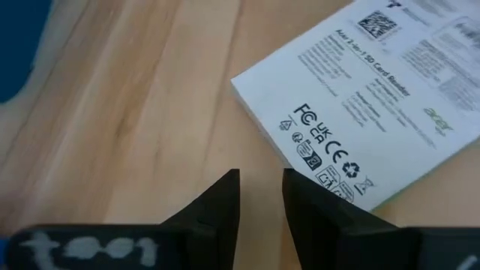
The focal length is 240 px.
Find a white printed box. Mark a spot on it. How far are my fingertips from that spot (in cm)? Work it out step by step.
Where the fingertips would meet: at (264, 180), depth ~ 11.0 cm
White printed box: at (358, 98), depth ~ 11.3 cm
Ahead = object depth - fingertip depth = 11.3 - 11.0 = 0.3 cm
Right of the fingertips ~ 4.5 cm
Down from the fingertips ~ -3.7 cm
Total distance = sqrt(ahead**2 + right**2 + down**2) = sqrt(0.3**2 + 4.5**2 + (-3.7)**2) = 5.8 cm
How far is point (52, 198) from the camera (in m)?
0.131
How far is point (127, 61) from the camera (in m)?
0.162
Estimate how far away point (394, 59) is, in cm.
11.7
